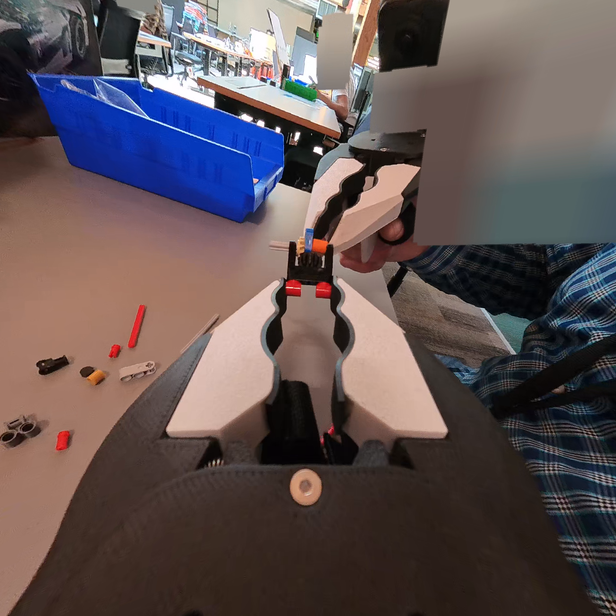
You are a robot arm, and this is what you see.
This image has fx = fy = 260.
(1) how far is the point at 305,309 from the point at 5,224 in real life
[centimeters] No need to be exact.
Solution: 33 cm.
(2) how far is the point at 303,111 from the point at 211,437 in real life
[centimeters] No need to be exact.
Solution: 192 cm.
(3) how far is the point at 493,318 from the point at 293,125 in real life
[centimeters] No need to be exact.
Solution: 199 cm.
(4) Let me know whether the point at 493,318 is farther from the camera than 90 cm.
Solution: Yes.
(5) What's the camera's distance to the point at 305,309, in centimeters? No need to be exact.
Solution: 31 cm.
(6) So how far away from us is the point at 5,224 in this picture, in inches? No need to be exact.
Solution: 11 in.
